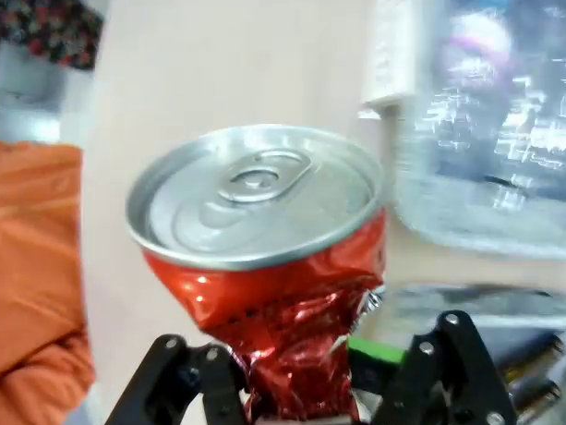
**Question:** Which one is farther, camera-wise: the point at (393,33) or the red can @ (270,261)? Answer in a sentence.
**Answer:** Between the point at (393,33) and the red can @ (270,261), the greater distance from the camera belongs to the point at (393,33).

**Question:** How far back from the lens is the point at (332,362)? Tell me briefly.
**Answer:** The point at (332,362) is at a depth of 3.9 inches.

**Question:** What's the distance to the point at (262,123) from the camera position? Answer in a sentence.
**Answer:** The camera sees the point at (262,123) at a depth of 11.1 inches.

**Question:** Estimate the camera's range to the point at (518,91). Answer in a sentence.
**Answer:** In this image, the depth of the point at (518,91) is roughly 9.0 inches.

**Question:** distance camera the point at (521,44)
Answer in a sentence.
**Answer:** From the viewpoint of this photo, the point at (521,44) is 8.7 inches away.

